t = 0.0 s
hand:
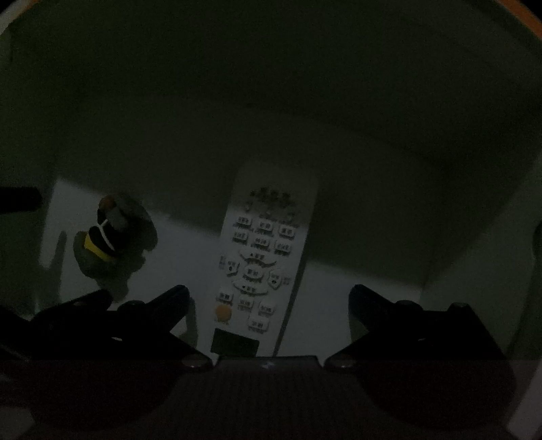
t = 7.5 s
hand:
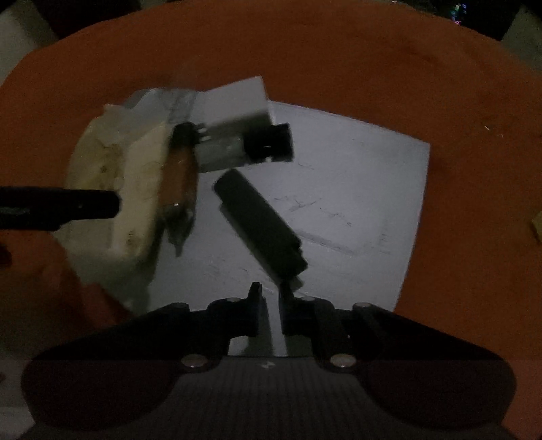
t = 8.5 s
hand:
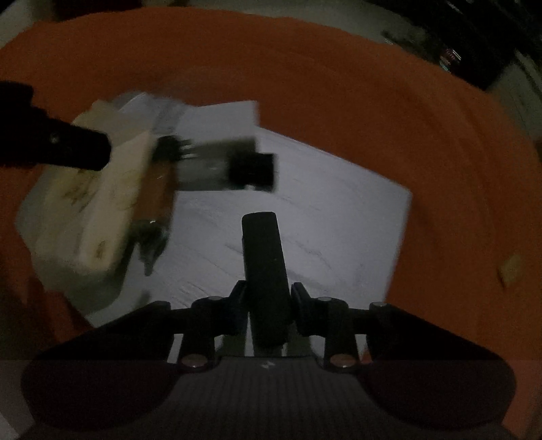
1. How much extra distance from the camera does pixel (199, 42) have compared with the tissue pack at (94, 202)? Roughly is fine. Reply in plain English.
That's about 0.16 meters.
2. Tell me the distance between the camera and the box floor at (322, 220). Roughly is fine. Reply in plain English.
Maybe 0.21 meters.
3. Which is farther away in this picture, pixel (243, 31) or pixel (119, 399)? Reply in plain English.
Pixel (243, 31), it's more distant.
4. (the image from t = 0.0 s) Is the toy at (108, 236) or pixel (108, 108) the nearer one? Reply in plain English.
the toy at (108, 236)
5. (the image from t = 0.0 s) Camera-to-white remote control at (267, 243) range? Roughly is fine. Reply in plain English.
It's roughly 0.14 meters from the lens.
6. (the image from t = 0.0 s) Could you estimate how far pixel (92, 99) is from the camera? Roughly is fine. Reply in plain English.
It's 0.18 meters away.
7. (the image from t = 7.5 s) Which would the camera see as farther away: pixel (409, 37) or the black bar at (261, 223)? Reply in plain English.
The farther one is pixel (409, 37).
